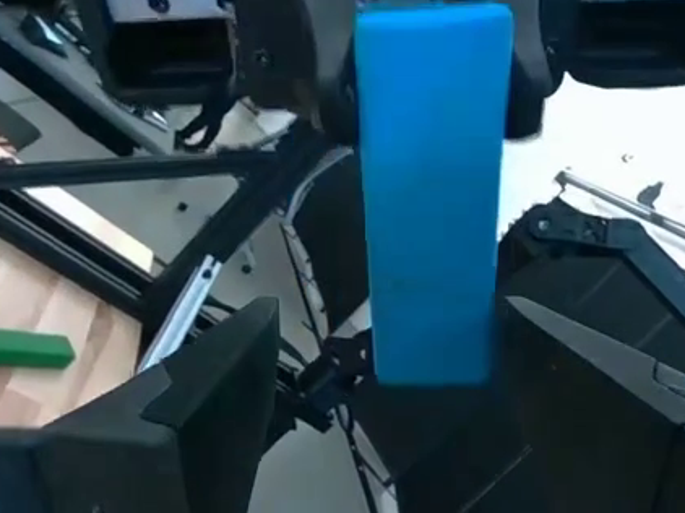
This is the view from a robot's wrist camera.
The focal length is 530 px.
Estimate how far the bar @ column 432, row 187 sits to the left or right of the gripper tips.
5 millimeters right
